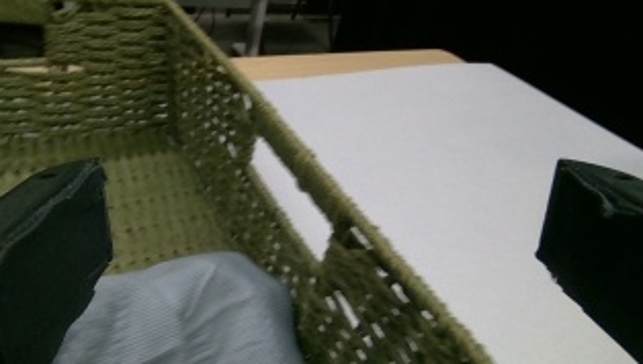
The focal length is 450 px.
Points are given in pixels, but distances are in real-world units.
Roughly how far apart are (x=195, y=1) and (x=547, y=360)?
1777 millimetres

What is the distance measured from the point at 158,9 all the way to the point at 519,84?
58.2cm

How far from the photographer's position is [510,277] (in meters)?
0.351

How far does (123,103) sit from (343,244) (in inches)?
9.63

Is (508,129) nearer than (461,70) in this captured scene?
Yes

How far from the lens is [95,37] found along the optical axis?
30.3cm

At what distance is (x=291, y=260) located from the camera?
9.24 inches

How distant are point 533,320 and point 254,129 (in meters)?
0.237

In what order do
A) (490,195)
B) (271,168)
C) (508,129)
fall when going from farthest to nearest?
(508,129)
(490,195)
(271,168)

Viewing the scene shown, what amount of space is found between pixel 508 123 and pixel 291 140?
0.452 m

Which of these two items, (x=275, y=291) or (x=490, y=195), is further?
(x=490, y=195)

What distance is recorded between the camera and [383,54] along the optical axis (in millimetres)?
725

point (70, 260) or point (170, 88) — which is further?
point (170, 88)

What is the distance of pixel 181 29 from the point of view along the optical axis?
0.300 meters

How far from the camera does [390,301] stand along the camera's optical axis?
0.172 metres

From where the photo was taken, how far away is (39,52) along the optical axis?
5.321 feet

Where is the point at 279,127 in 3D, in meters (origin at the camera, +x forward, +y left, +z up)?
(0.213, 0.020, 0.026)

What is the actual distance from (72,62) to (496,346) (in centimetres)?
34.8

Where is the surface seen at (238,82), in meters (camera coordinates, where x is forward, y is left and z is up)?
(0.241, 0.046, 0.055)

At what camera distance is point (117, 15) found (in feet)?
0.992

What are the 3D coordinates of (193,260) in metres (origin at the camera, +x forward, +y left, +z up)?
(0.228, 0.067, -0.041)

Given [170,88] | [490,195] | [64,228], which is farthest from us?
[490,195]

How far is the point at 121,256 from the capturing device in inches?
10.62
